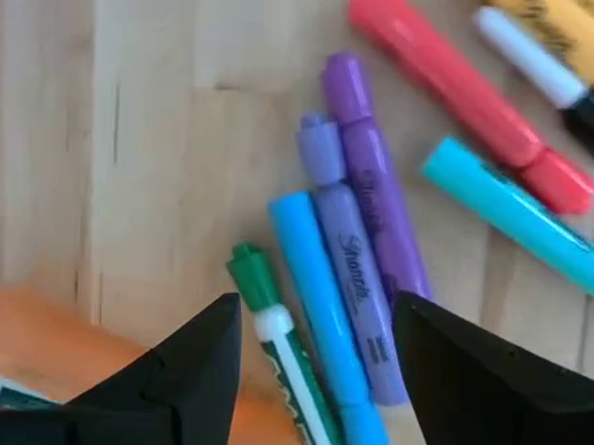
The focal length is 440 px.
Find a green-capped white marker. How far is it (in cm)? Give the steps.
Position in the image: (284, 344)
Edges: (276, 375), (308, 361)
Size in pixels = √((308 − 276)² + (375 − 361)²) = 35 px
Physical size ≈ 1.5 cm
Distance = focal length × physical size / size in pixels = 440 × 1.5 / 35 = 18.9 cm
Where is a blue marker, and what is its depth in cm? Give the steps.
Position in the image: (318, 325)
Edges: (309, 334), (350, 321)
Size in pixels = √((350 − 309)² + (334 − 321)²) = 43 px
Physical size ≈ 1.8 cm
Distance = focal length × physical size / size in pixels = 440 × 1.8 / 43 = 18.4 cm
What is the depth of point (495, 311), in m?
0.188
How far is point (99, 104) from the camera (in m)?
0.197
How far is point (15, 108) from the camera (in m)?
0.201
